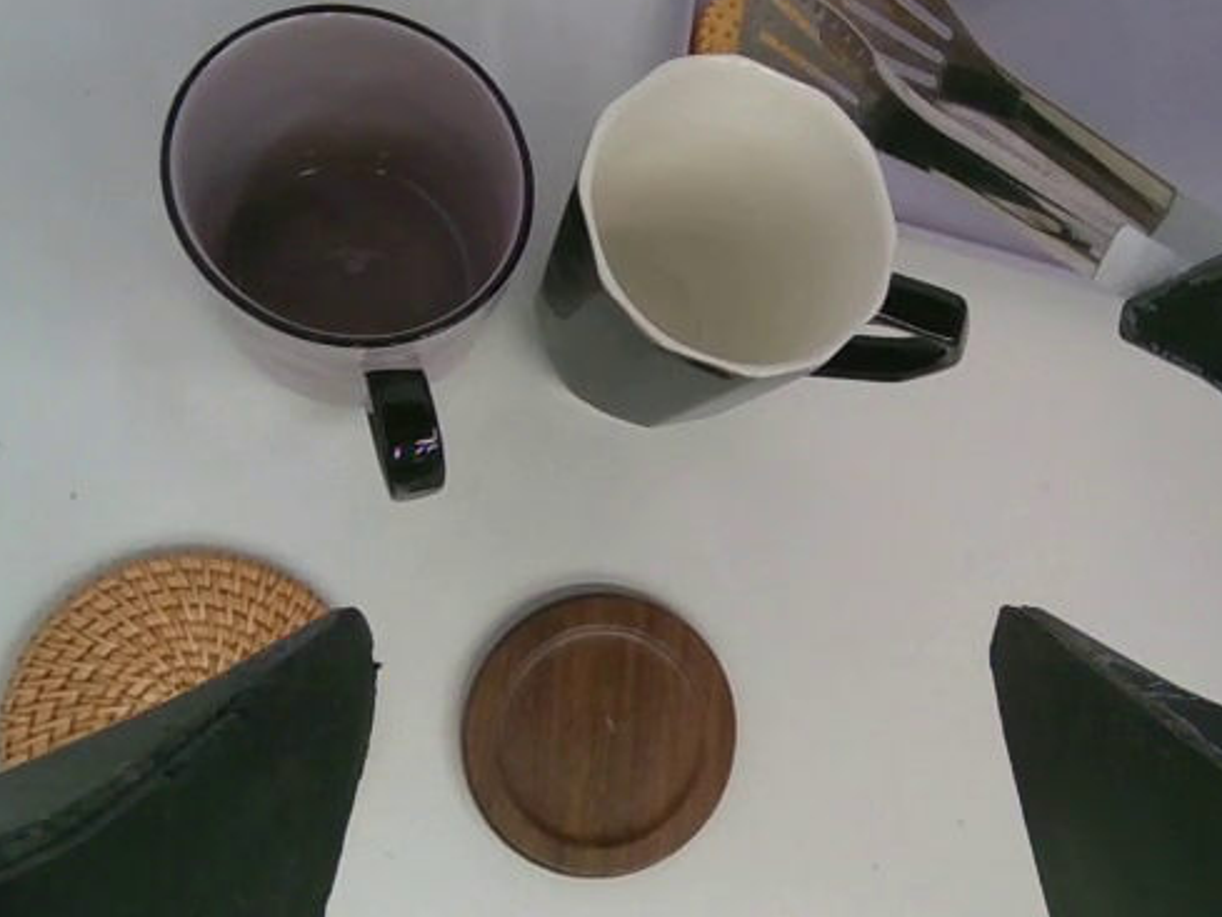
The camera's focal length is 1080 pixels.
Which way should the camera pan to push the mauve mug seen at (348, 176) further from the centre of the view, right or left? right
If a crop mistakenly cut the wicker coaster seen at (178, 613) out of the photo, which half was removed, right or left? left
